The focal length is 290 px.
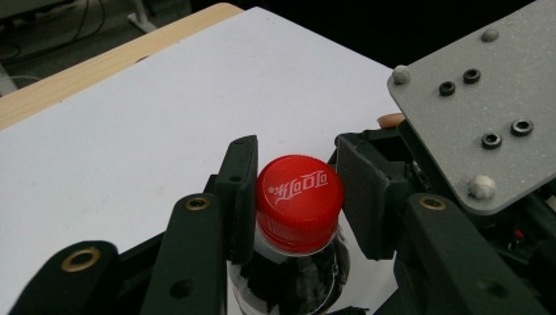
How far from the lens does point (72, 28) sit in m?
1.467

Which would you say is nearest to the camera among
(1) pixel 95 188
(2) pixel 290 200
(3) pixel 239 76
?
(2) pixel 290 200

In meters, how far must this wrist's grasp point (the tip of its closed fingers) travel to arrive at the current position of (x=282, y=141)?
0.252

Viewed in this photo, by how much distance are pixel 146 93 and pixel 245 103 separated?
14.1cm

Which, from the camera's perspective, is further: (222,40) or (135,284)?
(222,40)

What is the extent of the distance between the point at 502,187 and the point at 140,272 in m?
0.099

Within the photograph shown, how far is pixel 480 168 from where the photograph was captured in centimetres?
8.2

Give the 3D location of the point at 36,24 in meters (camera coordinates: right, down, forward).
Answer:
(-1.254, -0.691, 1.465)

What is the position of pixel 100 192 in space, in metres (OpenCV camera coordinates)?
(-0.192, 0.037, 0.306)

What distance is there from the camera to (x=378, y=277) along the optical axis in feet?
0.884

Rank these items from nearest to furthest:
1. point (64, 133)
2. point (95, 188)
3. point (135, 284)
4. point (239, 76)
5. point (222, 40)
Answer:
1. point (135, 284)
2. point (95, 188)
3. point (64, 133)
4. point (239, 76)
5. point (222, 40)

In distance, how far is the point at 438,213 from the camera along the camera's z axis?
0.072 metres

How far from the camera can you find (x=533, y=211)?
0.100 meters

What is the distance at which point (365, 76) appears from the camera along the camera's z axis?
0.448 metres

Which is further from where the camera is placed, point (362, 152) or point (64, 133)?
point (64, 133)

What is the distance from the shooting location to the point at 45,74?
126.9cm

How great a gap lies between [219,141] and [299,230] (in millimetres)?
282

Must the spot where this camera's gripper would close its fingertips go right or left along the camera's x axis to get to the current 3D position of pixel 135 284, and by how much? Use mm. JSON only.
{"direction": "left", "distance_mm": 44}

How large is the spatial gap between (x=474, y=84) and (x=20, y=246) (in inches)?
14.61

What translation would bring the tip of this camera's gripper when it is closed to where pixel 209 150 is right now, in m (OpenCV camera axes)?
(-0.094, -0.011, 0.236)

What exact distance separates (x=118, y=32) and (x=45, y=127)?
55.15 inches

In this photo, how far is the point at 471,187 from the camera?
0.081 m

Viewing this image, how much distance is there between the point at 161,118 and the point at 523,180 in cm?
37.3

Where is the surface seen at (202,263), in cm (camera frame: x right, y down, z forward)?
(-1.5, 2.1, 5.6)

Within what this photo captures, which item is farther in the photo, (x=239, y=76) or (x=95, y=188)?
(x=239, y=76)

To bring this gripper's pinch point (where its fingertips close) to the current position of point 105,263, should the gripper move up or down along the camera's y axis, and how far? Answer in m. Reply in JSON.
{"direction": "down", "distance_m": 0.020}

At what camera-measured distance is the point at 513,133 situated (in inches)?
3.17
